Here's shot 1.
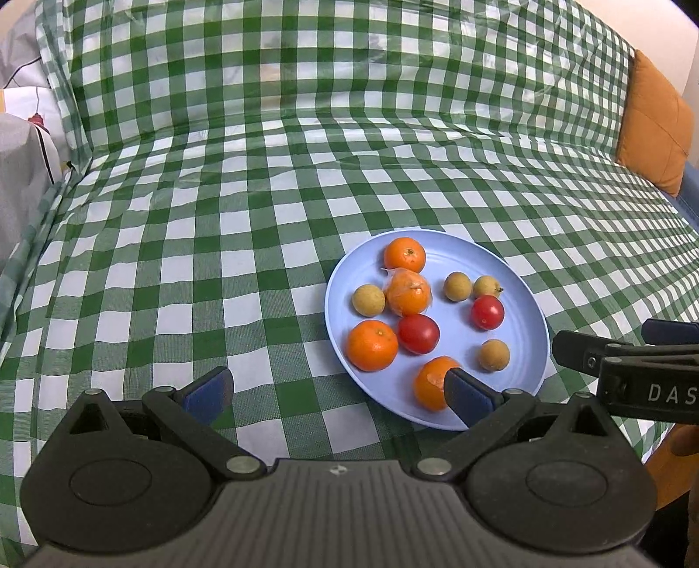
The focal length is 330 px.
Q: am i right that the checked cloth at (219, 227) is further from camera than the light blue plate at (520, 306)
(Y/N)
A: Y
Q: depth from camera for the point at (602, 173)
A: around 23.3in
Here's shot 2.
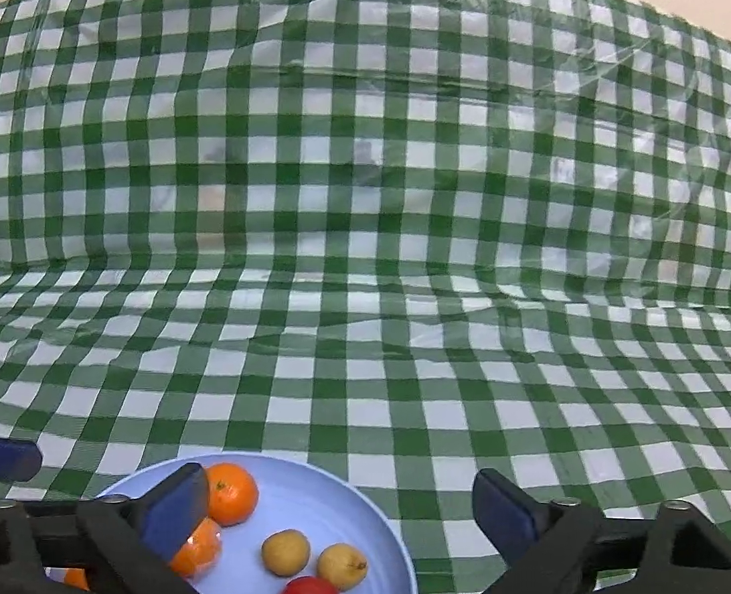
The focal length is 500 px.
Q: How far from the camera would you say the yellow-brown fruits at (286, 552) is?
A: around 9.5in
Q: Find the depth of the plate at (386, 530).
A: around 10.1in
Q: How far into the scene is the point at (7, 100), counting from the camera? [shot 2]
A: around 20.2in
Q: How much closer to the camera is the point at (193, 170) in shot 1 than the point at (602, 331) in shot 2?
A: 5.4in
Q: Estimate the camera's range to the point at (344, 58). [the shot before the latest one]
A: around 17.9in
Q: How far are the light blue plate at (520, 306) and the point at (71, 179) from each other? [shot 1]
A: around 24.8in
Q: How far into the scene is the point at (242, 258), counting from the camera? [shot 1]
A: around 12.2in
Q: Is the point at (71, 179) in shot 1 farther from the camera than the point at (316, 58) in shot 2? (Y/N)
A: N
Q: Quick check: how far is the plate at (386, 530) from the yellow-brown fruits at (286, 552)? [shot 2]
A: around 2.3in
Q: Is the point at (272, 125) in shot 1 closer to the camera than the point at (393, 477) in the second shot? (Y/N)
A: N
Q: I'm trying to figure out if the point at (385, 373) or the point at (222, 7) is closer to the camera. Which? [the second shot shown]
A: the point at (385, 373)
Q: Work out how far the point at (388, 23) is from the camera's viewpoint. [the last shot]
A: around 21.5in
